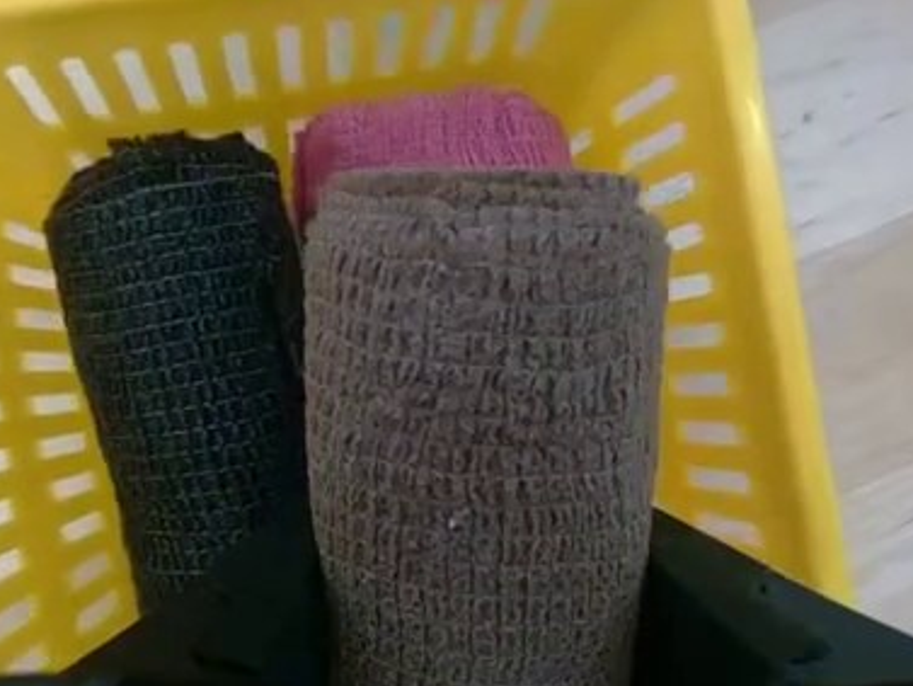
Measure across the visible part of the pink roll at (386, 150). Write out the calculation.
Real span: about 3.5 cm
Edges: (296, 168), (553, 117)
Span in the image = sqrt((553 - 296)^2 + (168 - 117)^2) = 262 px
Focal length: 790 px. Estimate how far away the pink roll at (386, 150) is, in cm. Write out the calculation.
Depth = focal length * real span / span in the image = 790 * 3.5 / 262 = 10.6 cm
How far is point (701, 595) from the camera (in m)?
0.07
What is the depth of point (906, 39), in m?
0.16
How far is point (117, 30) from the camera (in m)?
0.10
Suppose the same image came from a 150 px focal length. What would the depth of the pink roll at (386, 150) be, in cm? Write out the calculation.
Depth = focal length * real span / span in the image = 150 * 3.5 / 262 = 2.0 cm
